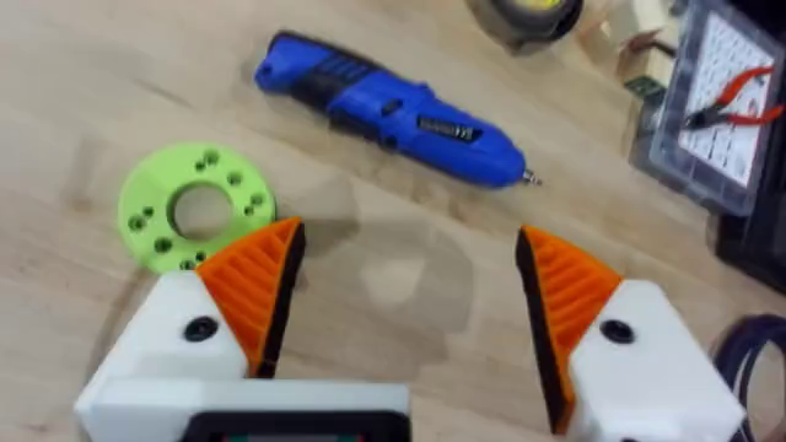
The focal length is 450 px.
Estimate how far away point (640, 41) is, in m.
0.402
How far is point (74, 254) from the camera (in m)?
0.267
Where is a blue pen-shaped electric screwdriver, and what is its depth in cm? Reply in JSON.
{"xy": [381, 106], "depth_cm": 30.3}
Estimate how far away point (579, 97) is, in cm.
41.2
